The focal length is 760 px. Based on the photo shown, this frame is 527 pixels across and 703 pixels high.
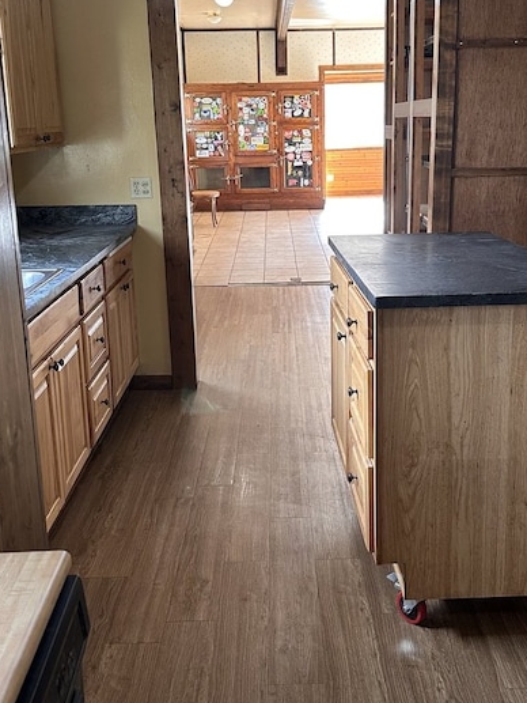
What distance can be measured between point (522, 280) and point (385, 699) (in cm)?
111

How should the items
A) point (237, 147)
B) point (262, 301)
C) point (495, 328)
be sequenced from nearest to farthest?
point (495, 328) → point (262, 301) → point (237, 147)

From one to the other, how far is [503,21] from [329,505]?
2.25 metres

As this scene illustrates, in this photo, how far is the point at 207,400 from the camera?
392cm

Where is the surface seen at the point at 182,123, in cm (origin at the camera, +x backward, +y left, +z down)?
(-380, 41, -116)

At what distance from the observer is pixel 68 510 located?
2.88 meters

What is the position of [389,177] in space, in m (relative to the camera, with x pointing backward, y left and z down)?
(-4.61, -0.78, -1.08)

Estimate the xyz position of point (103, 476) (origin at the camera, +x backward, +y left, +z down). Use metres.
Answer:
(-3.14, 0.65, 0.50)

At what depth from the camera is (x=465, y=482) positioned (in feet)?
6.63

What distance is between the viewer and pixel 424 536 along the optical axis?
6.76 feet

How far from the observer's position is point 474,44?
3.30 m

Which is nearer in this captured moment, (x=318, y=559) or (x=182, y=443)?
(x=318, y=559)

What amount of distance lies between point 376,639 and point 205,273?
16.9ft

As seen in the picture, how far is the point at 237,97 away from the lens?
1146 cm

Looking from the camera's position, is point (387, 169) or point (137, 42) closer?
point (137, 42)

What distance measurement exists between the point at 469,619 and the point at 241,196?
32.8ft

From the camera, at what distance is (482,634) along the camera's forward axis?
210 cm

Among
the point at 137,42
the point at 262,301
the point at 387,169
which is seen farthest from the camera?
the point at 262,301

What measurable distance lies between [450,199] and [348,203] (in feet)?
28.7

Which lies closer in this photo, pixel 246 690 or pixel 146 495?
pixel 246 690

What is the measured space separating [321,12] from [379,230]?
10.8 ft

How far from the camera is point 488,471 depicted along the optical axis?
201cm

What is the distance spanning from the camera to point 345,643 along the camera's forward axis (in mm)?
2083
